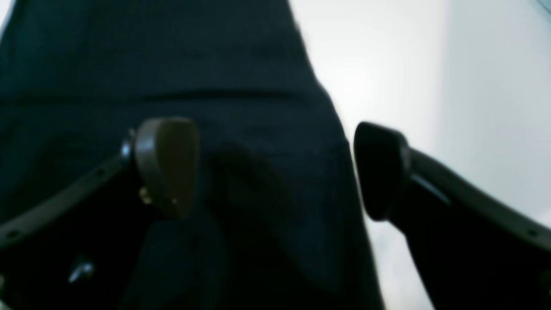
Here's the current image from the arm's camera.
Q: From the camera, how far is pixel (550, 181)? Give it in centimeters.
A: ~16.8cm
